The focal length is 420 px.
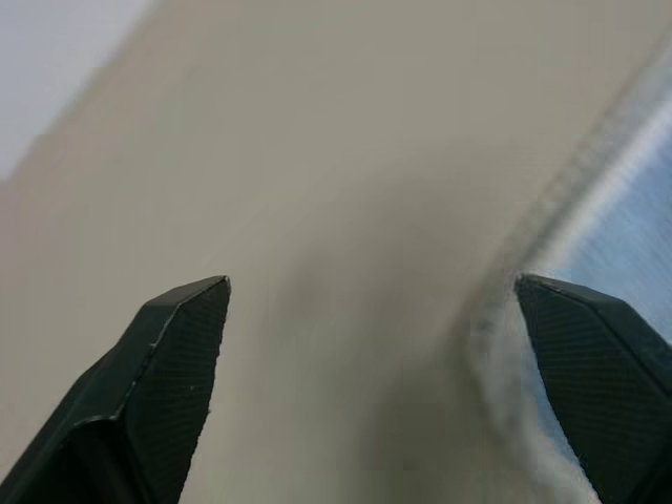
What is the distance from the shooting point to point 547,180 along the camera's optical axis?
14.2 cm

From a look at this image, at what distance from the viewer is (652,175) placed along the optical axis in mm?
126

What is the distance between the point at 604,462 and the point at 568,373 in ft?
0.054

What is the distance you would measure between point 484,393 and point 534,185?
74mm

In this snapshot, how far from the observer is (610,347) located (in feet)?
0.220

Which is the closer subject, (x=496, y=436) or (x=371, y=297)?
(x=496, y=436)

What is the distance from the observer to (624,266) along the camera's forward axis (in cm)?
11.9

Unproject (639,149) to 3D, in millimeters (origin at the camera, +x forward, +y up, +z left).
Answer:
(131, 34, -97)

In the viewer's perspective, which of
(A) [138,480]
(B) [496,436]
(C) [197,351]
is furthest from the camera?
(B) [496,436]

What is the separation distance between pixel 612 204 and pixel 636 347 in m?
0.082

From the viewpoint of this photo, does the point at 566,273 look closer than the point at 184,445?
No

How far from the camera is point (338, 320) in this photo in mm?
155

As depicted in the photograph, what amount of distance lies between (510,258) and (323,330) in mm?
70

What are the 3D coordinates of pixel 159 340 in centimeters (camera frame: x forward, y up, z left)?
(6.6, -1.4, 2.8)

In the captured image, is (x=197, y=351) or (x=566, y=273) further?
(x=566, y=273)

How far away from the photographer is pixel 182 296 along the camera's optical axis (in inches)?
3.14

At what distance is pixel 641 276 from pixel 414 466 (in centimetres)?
8.5

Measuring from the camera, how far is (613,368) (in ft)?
0.218

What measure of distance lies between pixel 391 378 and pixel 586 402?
0.231 ft

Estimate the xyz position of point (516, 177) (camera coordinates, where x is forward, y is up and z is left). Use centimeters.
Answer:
(14.8, 2.7, -6.5)

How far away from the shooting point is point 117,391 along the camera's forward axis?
0.192 ft

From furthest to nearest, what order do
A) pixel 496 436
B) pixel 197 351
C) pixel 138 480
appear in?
pixel 496 436, pixel 197 351, pixel 138 480

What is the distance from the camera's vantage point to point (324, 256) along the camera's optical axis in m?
0.173
